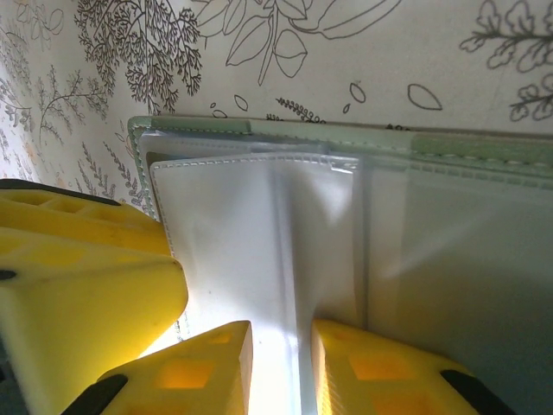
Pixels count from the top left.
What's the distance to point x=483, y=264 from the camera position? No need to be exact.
It's roughly 2in from the lens.
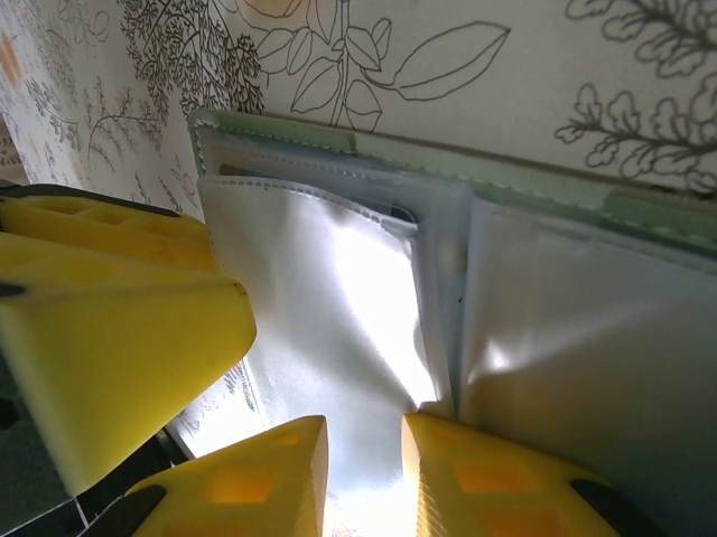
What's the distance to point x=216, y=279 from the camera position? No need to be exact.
It's roughly 3in from the lens.
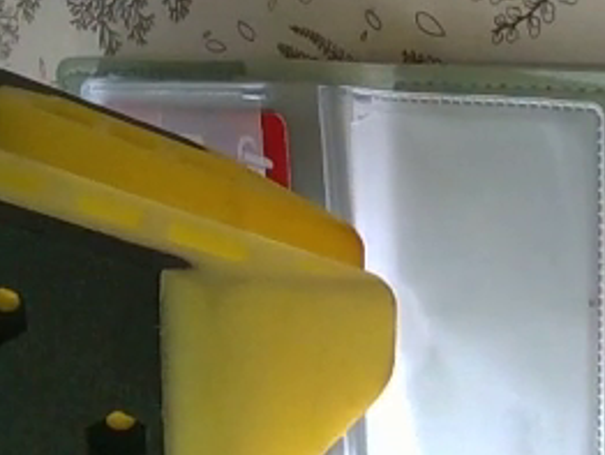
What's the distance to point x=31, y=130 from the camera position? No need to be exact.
It's roughly 6in from the lens.
